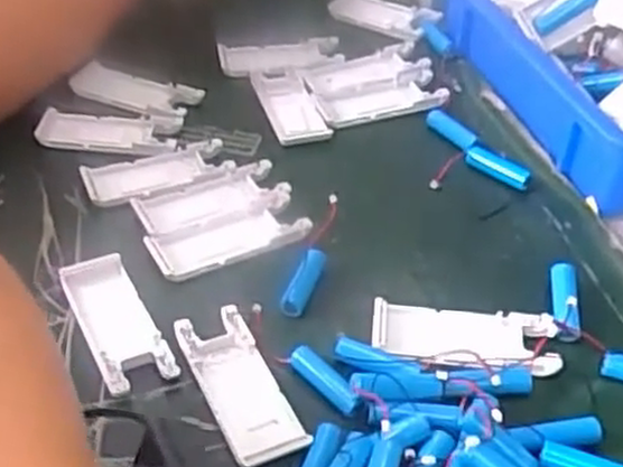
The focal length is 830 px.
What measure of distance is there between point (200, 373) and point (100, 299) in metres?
0.086

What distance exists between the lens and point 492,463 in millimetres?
404

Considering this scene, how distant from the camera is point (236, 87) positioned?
0.993 meters

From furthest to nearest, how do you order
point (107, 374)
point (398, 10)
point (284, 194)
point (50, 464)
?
point (398, 10) > point (284, 194) > point (107, 374) > point (50, 464)

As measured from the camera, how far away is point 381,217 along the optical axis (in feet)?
1.904

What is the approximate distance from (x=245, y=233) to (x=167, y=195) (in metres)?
0.069

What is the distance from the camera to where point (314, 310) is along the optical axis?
506 millimetres

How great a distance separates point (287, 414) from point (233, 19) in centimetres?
58.5

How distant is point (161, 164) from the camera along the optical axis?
0.601m

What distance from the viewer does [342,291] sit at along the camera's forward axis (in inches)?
20.49

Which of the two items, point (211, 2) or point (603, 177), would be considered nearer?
point (603, 177)

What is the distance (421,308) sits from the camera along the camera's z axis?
50.4 centimetres

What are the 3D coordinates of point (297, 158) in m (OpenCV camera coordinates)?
(-0.011, -0.057, 0.630)

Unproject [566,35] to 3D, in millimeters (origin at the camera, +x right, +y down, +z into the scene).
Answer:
(182, -142, 609)

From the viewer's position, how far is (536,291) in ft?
1.677

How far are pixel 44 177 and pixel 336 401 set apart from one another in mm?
294

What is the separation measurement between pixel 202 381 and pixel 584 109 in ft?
0.984

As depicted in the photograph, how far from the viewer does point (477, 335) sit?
0.498m

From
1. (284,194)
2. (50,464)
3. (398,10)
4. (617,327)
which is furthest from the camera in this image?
(398,10)

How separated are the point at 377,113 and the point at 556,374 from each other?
0.888 ft

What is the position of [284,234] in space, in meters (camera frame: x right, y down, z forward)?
(-0.018, 0.001, 0.547)

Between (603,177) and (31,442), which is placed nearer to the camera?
(31,442)

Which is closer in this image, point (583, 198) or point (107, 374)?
point (107, 374)
